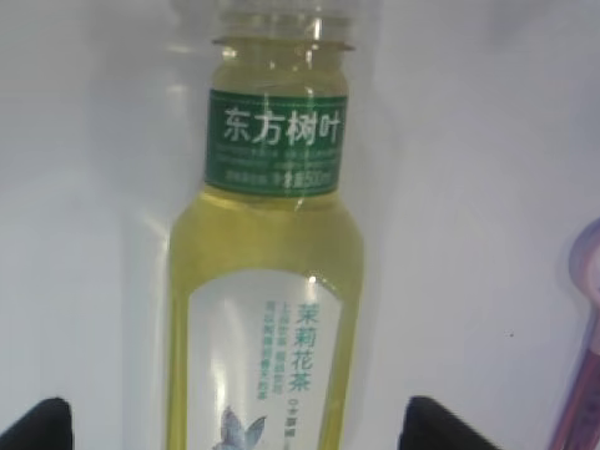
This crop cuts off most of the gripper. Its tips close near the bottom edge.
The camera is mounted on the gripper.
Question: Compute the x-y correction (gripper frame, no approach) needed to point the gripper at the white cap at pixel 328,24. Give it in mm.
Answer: 31 millimetres to the right, then 78 millimetres up

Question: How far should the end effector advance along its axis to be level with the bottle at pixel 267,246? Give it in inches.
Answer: Around 2.3 inches

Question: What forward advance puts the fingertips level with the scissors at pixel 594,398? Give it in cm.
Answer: Around 11.5 centimetres

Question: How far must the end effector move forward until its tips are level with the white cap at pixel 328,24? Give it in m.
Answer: Around 0.118 metres

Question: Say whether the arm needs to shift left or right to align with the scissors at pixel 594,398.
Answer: Right

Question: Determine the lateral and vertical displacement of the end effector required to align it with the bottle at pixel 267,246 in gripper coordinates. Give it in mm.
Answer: 9 millimetres to the right, then 21 millimetres up

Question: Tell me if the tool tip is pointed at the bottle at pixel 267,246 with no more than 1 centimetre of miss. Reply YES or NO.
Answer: NO

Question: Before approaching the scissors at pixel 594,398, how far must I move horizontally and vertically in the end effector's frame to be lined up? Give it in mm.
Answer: 145 millimetres to the right, then 61 millimetres down

